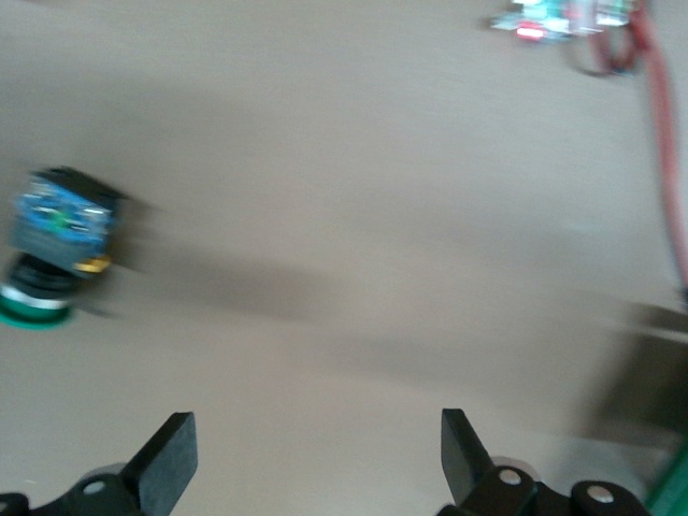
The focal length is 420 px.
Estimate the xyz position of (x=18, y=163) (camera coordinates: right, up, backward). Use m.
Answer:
(-0.169, 0.051, -0.212)

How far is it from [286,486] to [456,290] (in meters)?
0.194

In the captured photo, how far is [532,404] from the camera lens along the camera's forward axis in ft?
1.002

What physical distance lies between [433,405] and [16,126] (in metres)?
0.297

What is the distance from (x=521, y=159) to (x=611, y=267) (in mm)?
100

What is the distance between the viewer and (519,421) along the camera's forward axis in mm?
310

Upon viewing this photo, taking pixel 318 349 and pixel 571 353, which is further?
pixel 571 353

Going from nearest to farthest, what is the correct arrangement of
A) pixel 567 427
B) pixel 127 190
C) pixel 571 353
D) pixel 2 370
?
1. pixel 127 190
2. pixel 2 370
3. pixel 571 353
4. pixel 567 427

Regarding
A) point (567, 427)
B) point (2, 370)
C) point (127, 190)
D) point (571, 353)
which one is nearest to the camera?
point (127, 190)

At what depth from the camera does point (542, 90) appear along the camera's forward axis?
0.734 feet

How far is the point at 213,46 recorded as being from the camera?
7.89 inches

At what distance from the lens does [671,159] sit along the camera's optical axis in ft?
0.806

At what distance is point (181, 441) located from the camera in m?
0.136

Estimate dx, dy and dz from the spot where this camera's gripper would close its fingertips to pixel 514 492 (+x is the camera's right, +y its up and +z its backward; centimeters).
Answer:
(5.0, 0.7, 6.6)

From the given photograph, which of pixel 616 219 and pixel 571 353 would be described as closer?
pixel 616 219

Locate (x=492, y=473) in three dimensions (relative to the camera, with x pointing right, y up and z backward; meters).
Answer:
(0.038, -0.055, -0.107)

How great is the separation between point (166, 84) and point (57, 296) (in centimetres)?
12.3

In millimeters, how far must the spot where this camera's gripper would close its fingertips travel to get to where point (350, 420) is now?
139

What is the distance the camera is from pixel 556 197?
0.812ft

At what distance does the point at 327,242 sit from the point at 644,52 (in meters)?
0.199

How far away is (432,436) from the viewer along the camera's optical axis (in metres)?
0.307

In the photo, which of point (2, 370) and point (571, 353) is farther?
point (571, 353)

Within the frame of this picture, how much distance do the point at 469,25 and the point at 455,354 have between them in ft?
0.645

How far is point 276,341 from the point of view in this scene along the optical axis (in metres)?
0.264

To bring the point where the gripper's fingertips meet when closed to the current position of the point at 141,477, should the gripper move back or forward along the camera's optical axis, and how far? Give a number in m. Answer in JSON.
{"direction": "back", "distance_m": 0.052}

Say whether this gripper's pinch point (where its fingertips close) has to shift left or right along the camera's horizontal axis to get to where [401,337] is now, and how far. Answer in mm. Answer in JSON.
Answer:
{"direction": "right", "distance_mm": 46}

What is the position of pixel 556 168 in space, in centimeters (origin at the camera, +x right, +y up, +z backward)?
(12.1, 5.5, -24.1)
